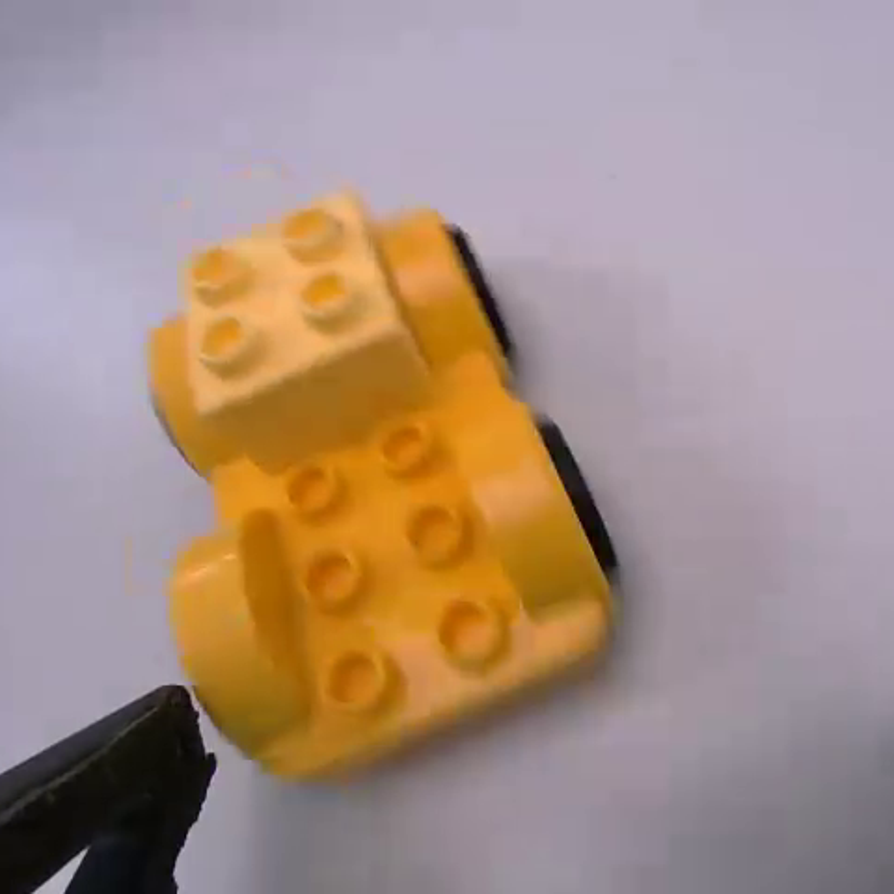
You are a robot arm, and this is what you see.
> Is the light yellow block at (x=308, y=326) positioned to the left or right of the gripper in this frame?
left
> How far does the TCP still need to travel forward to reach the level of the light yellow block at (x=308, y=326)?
3.6 cm
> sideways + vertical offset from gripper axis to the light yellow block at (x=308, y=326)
3.7 cm left, then 4.3 cm up
